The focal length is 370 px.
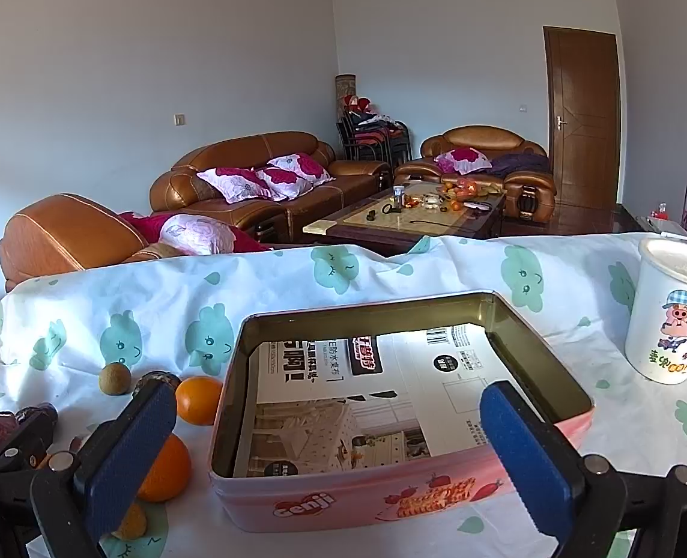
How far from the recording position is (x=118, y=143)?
210.2 centimetres

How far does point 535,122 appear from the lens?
11.595 ft

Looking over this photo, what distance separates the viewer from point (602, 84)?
2978 millimetres

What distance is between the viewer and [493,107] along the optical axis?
3.681m

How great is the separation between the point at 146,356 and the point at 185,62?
3017 mm

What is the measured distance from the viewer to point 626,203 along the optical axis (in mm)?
3249

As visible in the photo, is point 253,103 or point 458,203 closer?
point 458,203

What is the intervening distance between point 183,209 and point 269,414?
231.4 cm

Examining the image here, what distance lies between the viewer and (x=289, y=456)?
204 mm

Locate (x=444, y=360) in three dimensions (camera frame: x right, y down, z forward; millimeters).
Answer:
(80, 64, 279)

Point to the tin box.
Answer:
[400, 499]

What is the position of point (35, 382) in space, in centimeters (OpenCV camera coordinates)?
(-28.1, 9.7, 24.0)

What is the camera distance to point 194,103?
2.600 meters

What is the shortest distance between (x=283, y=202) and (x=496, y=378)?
2385mm

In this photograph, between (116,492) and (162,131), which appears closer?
(116,492)

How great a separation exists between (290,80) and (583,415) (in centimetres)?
413.4

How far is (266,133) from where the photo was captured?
3184 millimetres

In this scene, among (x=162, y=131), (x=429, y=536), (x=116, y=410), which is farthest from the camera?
(x=162, y=131)
